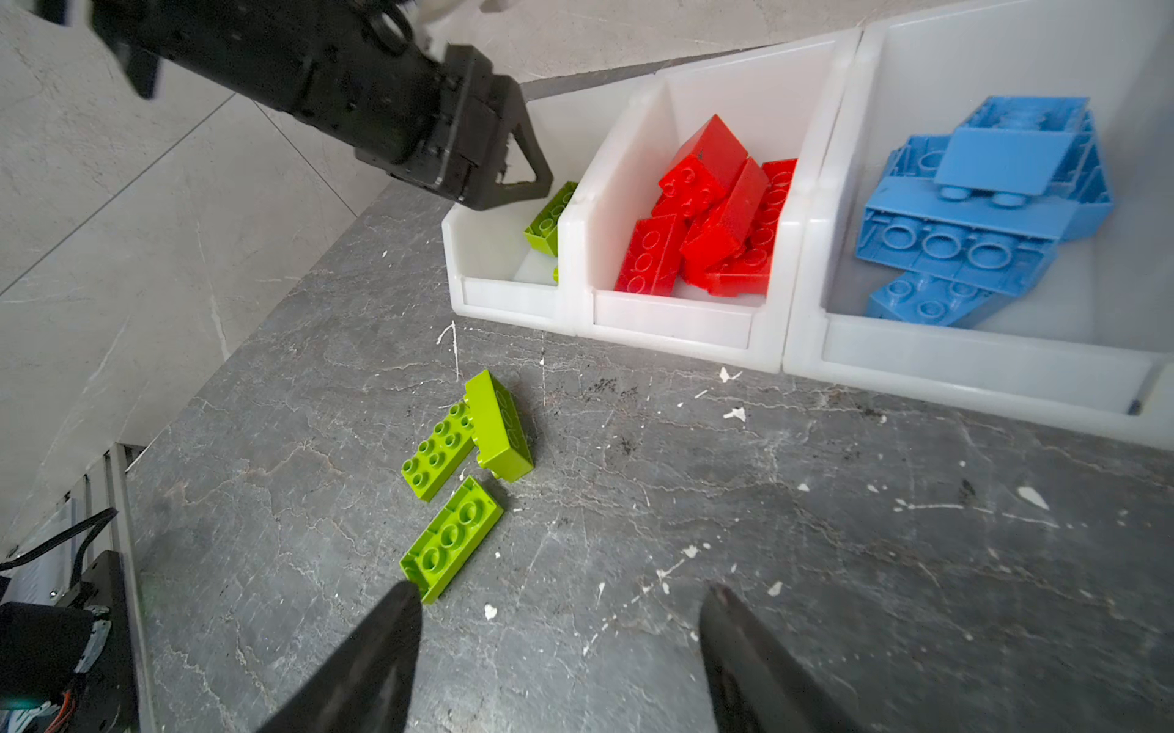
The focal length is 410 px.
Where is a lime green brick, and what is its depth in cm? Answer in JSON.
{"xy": [503, 451], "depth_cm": 23.8}
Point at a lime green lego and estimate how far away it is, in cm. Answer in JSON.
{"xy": [471, 512], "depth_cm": 25.2}
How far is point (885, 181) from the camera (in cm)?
19.0
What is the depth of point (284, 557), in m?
0.311
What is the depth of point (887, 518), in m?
0.175
